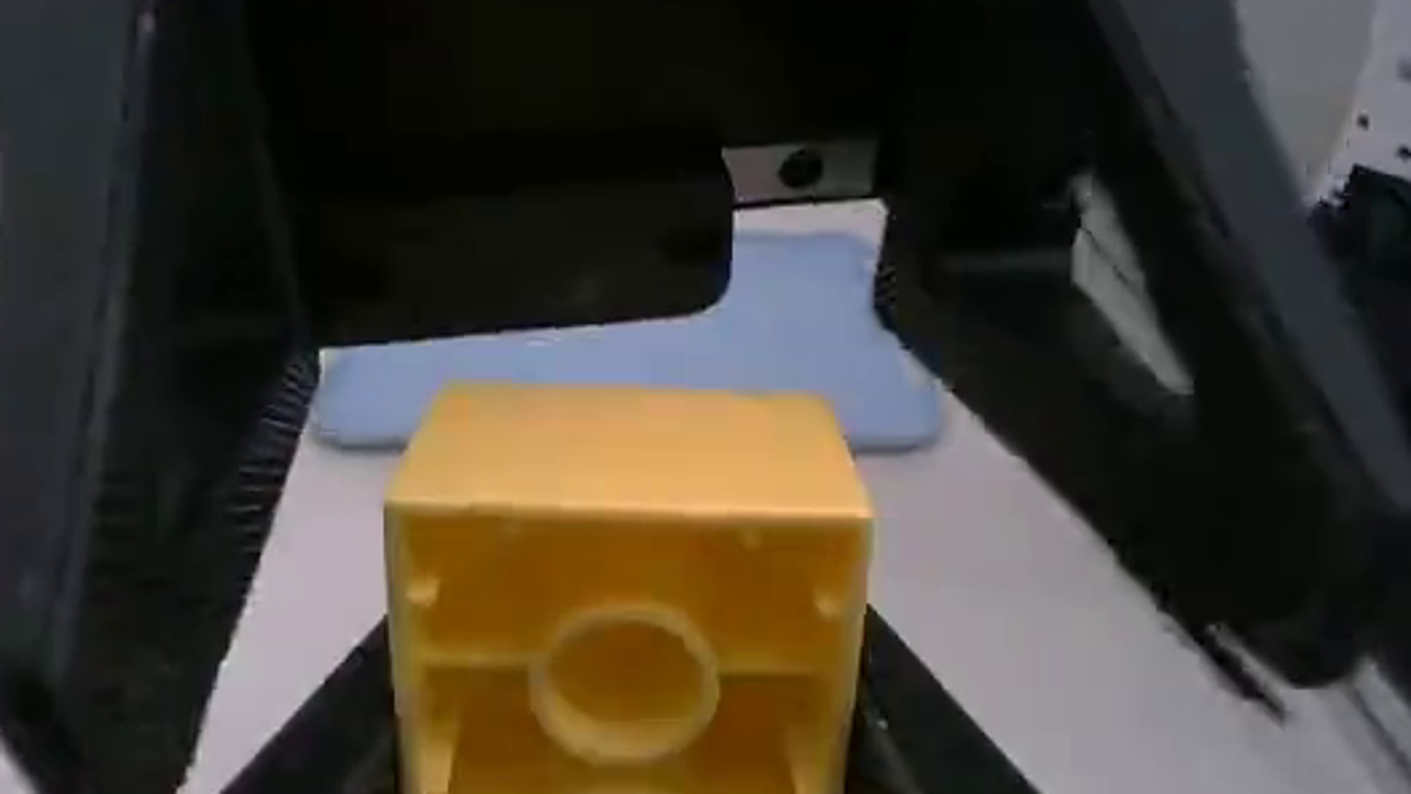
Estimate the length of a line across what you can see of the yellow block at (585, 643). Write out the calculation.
Actual span ≈ 3.3 cm
Edge pixels: (390, 643), (862, 643)
Span in pixels = 862 − 390 = 472 px
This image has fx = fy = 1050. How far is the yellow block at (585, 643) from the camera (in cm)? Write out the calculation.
Distance = focal length × actual span ÷ span in pixels = 1050 × 3.3 ÷ 472 = 7.3 cm
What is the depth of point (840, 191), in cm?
13.7
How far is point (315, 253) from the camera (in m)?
0.12
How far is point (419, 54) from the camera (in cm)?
11.5
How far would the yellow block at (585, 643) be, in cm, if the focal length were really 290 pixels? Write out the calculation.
Distance = focal length × actual span ÷ span in pixels = 290 × 3.3 ÷ 472 = 2.0 cm
